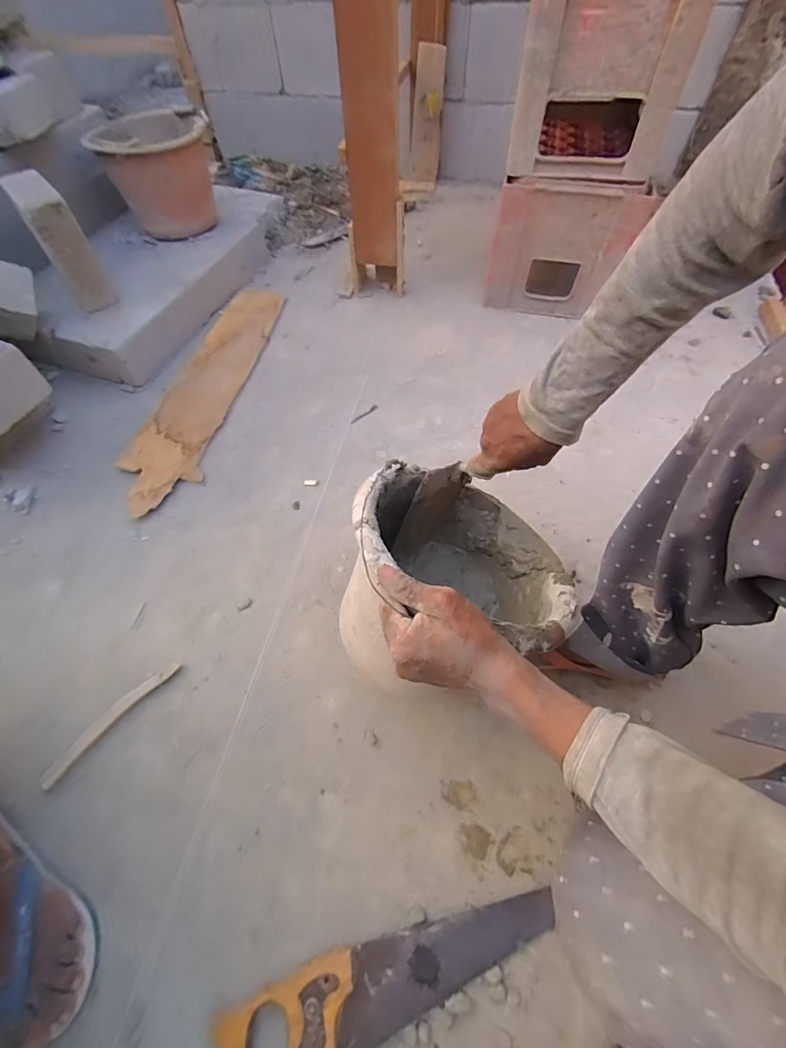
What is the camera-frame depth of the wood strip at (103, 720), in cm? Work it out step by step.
Opposite edges: (42, 789), (178, 663)
Real size across the line of sight ≈ 25.1 cm
Size in pixels = √((178 − 42)² + (789 − 663)²) = 185 px
Focal length ≈ 420 px
Depth = focal length × real size ÷ size in pixels = 420 × 25.1 ÷ 185 = 57.0 cm
